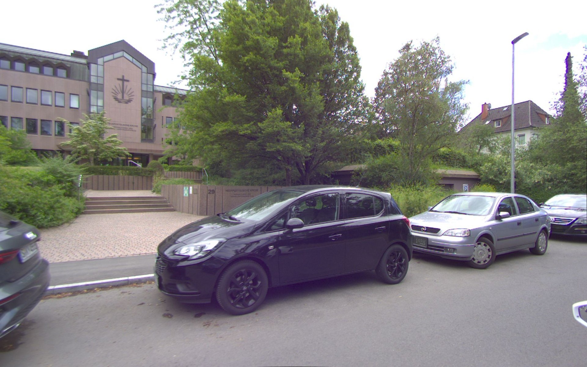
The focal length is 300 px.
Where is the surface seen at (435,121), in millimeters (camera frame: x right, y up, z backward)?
(8677, 3817, -18735)

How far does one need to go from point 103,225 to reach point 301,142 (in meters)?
9.11

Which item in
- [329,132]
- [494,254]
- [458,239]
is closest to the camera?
[458,239]

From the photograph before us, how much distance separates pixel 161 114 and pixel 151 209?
44285 mm

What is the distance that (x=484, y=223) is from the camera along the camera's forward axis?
6.02m

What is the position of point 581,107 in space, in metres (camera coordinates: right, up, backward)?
(25.58, 6.73, -26.95)

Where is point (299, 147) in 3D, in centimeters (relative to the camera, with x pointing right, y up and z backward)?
(18, 161, -1328)

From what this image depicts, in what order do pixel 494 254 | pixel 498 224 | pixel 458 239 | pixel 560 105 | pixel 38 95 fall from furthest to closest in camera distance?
pixel 38 95 → pixel 560 105 → pixel 494 254 → pixel 498 224 → pixel 458 239

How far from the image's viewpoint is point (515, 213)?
6.69m

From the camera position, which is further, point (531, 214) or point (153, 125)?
point (153, 125)

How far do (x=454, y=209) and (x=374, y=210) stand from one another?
9.33 feet

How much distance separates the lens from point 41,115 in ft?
125

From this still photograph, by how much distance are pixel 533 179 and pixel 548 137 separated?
4.93 meters

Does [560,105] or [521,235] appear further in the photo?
[560,105]

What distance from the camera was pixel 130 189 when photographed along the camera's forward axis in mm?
16553

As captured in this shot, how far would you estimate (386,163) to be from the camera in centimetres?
1953

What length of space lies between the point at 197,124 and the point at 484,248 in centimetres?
1192

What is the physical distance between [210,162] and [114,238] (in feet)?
63.2

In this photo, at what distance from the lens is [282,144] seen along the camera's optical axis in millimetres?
12149

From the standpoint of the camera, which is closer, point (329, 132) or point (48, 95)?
point (329, 132)

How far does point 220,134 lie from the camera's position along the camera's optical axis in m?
14.6

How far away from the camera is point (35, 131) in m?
37.8

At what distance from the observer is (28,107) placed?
37.3 metres
